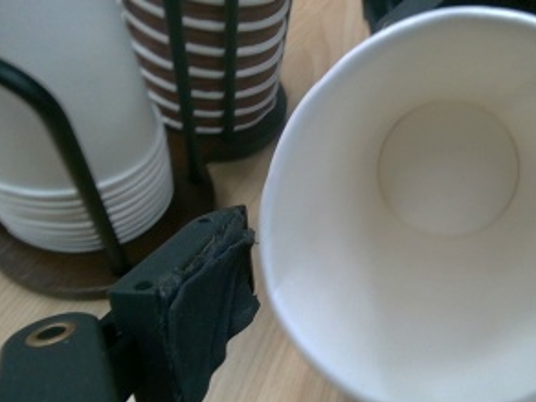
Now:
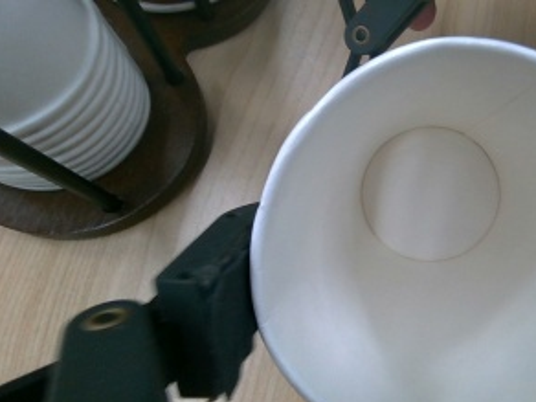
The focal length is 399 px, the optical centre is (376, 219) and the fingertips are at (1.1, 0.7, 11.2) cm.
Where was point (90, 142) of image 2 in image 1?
[127, 213]
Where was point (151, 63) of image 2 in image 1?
[182, 166]
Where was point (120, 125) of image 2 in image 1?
[150, 205]
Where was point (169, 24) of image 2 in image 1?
[203, 142]
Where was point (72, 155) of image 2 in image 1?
[117, 217]
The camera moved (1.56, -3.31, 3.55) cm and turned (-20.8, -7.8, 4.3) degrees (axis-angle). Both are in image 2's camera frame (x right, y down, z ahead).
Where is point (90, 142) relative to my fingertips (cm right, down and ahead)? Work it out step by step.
In image 1: (127, 213)
Lens distortion: small
Corrected for the turn = (127, 213) rotated by (20.8, 7.8, -4.3) degrees = (179, 84)
Disparity in x = 179 - 90 = 89 px
Pixels from centre = 179 - 376 = -197 px
Depth = (focal length * move right - pixels from centre * move ahead) / disparity = (399 * 1.56 - (-197) * 3.55) / 89 = (622.44 - (-699.35)) / 89 = 1321.79 / 89 = 14.9 cm
Right of the camera = (x - centre x) * depth / focal length = (90 - 376) * 14.9 / 399 = -10.7 cm
Down from the camera = (y - centre y) * depth / focal length = (142 - 219) * 14.9 / 399 = -2.9 cm
From the fingertips = (right, down, depth) - fingertips = (-10.7, -2.9, 14.9) - (1.1, 0.7, 11.2) = (-11.8, -3.6, 3.7) cm
Between the fingers? no
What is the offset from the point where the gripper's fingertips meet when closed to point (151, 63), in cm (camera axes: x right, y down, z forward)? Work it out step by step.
In image 1: (182, 166)
Lens distortion: small
Corrected for the turn = (182, 166) rotated by (20.8, 7.8, -4.3) degrees = (219, 26)
Disparity in x = 219 - 151 = 68 px
Pixels from centre = 219 - 376 = -157 px
Depth = (focal length * move right - pixels from centre * move ahead) / disparity = (399 * 1.56 - (-157) * 3.55) / 68 = (622.44 - (-557.35)) / 68 = 1179.79 / 68 = 17.3 cm
Right of the camera = (x - centre x) * depth / focal length = (151 - 376) * 17.3 / 399 = -9.8 cm
Down from the camera = (y - centre y) * depth / focal length = (63 - 219) * 17.3 / 399 = -6.8 cm
From the fingertips = (right, down, depth) - fingertips = (-9.8, -6.8, 17.3) - (1.1, 0.7, 11.2) = (-10.9, -7.5, 6.1) cm
Between the fingers? no
